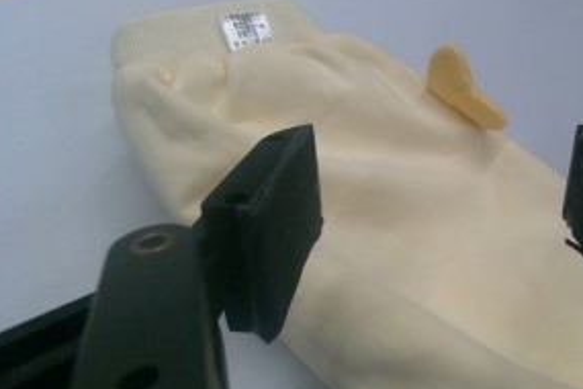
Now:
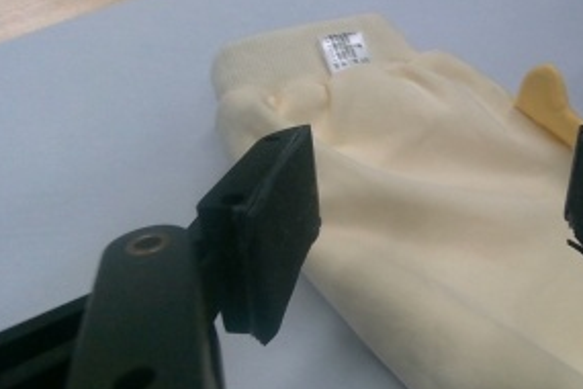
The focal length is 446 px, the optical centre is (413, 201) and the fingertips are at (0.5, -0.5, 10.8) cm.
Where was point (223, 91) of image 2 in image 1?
[118, 67]
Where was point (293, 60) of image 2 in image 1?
[192, 38]
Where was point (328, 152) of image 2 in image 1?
[228, 128]
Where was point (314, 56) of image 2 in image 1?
[213, 34]
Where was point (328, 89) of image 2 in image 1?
[226, 66]
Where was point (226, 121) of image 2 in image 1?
[119, 97]
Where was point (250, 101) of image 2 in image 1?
[141, 76]
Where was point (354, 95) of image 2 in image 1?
[254, 72]
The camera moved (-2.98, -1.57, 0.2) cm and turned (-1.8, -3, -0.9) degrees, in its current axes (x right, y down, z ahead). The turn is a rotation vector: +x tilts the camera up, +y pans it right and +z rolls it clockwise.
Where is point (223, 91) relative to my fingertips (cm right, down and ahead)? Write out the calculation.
Same point in image 1: (118, 67)
Lens distortion: small
Without the rotation = (118, 67) rotated by (1.8, 3, 0.9) degrees = (150, 52)
Disparity in x = 150 - 223 = -73 px
Pixels from centre = 150 - 413 = -263 px
Depth = (focal length * move right - pixels from centre * move ahead) / disparity = (446 * (-2.98) - (-263) * 0.2) / (-73) = (-1329.08 - (-52.6)) / (-73) = -1276.48 / (-73) = 17.5 cm
Right of the camera = (x - centre x) * depth / focal length = (223 - 413) * 17.5 / 446 = -7.5 cm
Down from the camera = (y - centre y) * depth / focal length = (91 - 201) * 17.5 / 446 = -4.3 cm
From the fingertips = (right, down, depth) - fingertips = (-7.5, -4.3, 17.5) - (0.5, -0.5, 10.8) = (-8.0, -3.8, 6.7) cm
Is that point where the fingertips would close? no
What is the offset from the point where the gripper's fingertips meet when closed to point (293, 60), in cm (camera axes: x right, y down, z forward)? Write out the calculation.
Same point in image 1: (192, 38)
Lens distortion: small
Without the rotation = (192, 38) rotated by (1.8, 3, 0.9) degrees = (221, 23)
Disparity in x = 221 - 293 = -72 px
Pixels from centre = 221 - 413 = -192 px
Depth = (focal length * move right - pixels from centre * move ahead) / disparity = (446 * (-2.98) - (-192) * 0.2) / (-72) = (-1329.08 - (-38.4)) / (-72) = -1290.68 / (-72) = 17.9 cm
Right of the camera = (x - centre x) * depth / focal length = (293 - 413) * 17.9 / 446 = -4.8 cm
Down from the camera = (y - centre y) * depth / focal length = (60 - 201) * 17.9 / 446 = -5.7 cm
From the fingertips = (right, down, depth) - fingertips = (-4.8, -5.7, 17.9) - (0.5, -0.5, 10.8) = (-5.3, -5.2, 7.1) cm
Is that point where the fingertips would close? no
